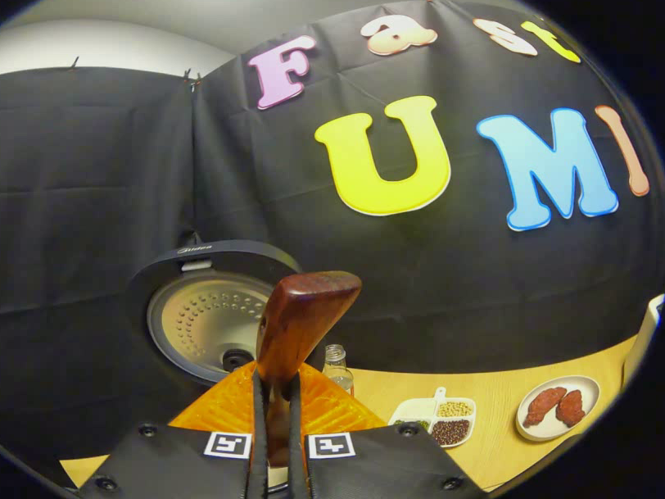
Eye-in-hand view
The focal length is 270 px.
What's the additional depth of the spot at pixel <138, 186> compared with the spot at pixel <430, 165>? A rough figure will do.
222 millimetres
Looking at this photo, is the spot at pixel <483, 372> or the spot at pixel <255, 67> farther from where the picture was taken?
The spot at pixel <255, 67>
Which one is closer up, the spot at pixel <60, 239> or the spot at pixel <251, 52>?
The spot at pixel <60, 239>
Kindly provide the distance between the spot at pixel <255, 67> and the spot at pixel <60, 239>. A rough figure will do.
1026 millimetres
